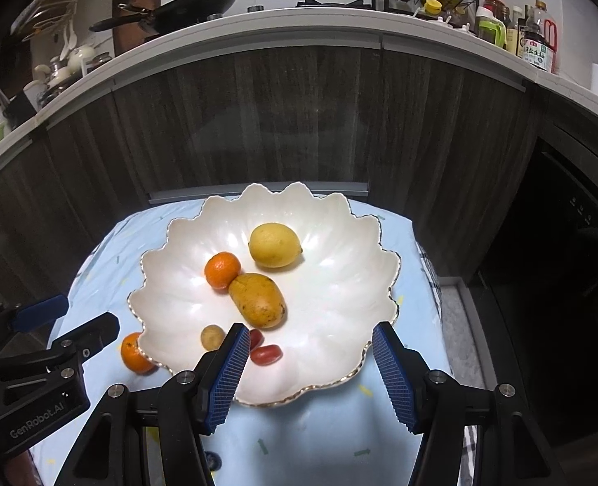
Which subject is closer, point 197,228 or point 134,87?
point 197,228

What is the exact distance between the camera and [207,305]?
287mm

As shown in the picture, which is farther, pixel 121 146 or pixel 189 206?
pixel 121 146

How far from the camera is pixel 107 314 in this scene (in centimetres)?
11.9

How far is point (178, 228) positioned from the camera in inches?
12.27

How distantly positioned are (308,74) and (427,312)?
1.467 feet

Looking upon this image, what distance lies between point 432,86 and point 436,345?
0.47 metres

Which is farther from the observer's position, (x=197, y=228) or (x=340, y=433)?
(x=197, y=228)

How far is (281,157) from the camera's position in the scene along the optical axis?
21.36 inches

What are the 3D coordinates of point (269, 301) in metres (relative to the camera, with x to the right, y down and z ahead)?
(-0.030, 0.058, 0.247)

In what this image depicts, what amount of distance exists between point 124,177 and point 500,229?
1065 millimetres

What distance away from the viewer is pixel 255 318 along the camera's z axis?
243 mm

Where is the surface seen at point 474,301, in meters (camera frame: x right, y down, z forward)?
(0.582, 0.186, 0.680)

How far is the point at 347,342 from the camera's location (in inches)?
8.90

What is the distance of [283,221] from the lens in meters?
0.35

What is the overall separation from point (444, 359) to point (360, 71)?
484 millimetres

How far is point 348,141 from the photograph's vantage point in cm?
50.3

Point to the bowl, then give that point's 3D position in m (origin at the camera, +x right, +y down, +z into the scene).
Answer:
[348, 306], at (0.054, 0.069, 0.266)
